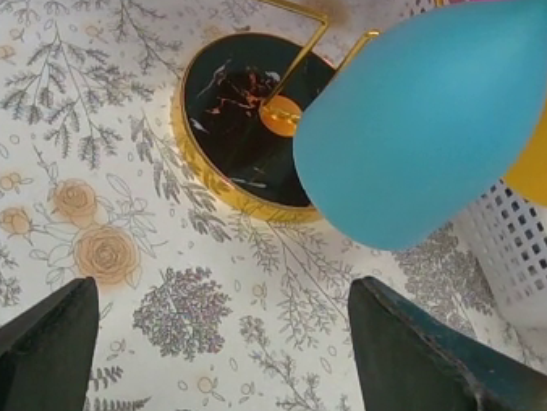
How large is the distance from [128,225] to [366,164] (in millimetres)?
191

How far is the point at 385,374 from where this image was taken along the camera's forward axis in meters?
0.120

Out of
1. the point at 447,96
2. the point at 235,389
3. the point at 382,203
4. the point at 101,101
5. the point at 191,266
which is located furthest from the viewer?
the point at 101,101

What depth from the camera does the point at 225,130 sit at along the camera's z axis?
435mm

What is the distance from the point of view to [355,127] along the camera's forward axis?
0.849ft

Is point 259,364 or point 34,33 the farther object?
point 34,33

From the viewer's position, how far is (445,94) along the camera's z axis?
230 mm

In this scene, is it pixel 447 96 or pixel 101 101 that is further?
pixel 101 101

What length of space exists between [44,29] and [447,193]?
31.8cm

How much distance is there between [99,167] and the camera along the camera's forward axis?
407mm

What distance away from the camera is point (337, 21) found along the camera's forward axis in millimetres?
566

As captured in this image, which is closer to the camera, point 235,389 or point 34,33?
point 235,389

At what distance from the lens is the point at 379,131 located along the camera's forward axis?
0.249 meters

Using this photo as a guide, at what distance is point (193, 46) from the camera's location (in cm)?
48.6

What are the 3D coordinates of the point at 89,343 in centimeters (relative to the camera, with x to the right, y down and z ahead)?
(-4.1, 3.1, 13.7)

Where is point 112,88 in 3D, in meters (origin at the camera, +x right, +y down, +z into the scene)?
(-0.113, -0.082, 0.439)

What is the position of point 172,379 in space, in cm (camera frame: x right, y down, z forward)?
(-5.9, 10.1, 36.4)

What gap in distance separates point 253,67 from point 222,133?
0.068 m

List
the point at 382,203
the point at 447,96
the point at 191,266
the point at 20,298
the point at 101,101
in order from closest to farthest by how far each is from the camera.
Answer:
the point at 447,96, the point at 382,203, the point at 20,298, the point at 191,266, the point at 101,101

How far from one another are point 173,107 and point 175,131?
18 mm

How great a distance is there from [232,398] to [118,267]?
4.09 inches

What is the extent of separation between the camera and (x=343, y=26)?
1.856 ft

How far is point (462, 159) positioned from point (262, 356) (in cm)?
20.6
